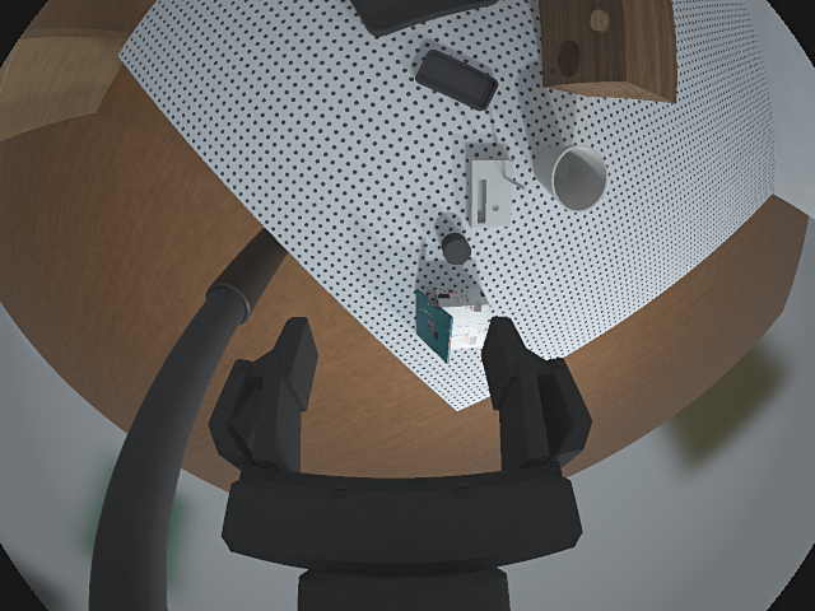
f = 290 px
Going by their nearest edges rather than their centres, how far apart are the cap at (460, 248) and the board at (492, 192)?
18 mm
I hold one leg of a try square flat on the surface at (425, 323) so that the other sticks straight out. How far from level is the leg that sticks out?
29 deg
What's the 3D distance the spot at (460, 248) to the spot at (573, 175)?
204 mm
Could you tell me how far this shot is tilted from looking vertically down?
36 deg
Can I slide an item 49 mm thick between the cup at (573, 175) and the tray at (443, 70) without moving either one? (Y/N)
Y
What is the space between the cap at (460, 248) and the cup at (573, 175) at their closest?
132 mm
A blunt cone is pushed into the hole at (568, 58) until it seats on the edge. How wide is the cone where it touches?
50 mm
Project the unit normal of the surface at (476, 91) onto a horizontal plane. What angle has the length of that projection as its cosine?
90 deg
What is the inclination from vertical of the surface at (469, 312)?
88 deg
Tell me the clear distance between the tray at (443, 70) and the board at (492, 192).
65 mm
